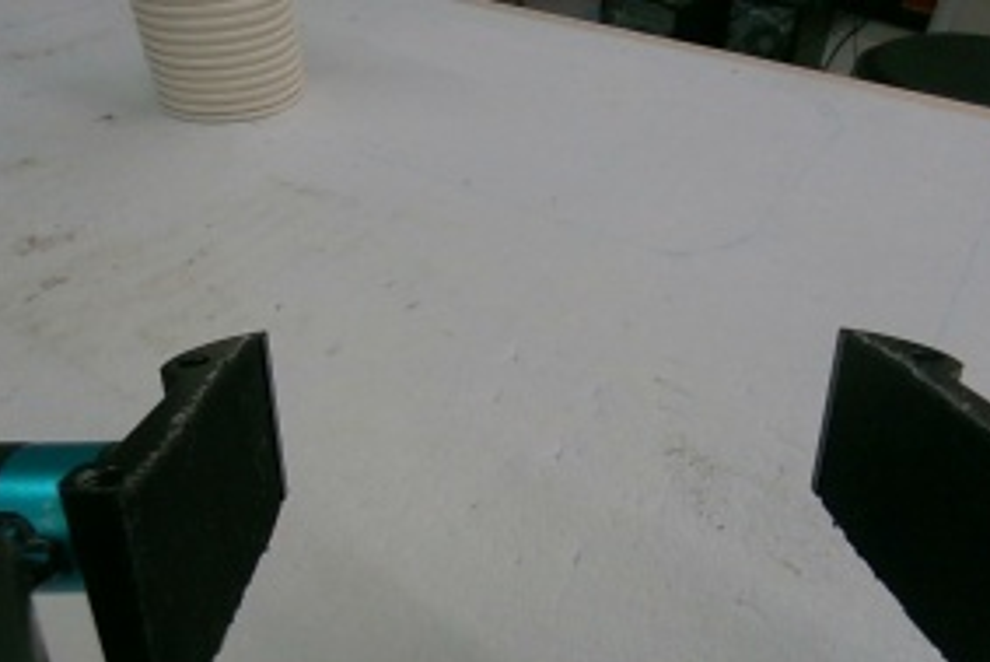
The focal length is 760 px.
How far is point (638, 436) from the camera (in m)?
0.208
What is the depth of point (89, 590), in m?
0.073
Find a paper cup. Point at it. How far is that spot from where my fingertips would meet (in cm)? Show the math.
Where the fingertips would meet: at (549, 464), depth ≈ 11.2 cm
Paper cup: at (218, 43), depth ≈ 33.8 cm
Ahead = object depth - fingertip depth = 33.8 - 11.2 = 22.6 cm
Right of the fingertips ≈ -13.0 cm
Down from the fingertips ≈ -17.4 cm
Straight-line distance = √(ahead² + right² + down²) = √(22.6² + (-13.0)² + (-17.4)²) = 31.3 cm
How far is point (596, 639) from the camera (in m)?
0.164
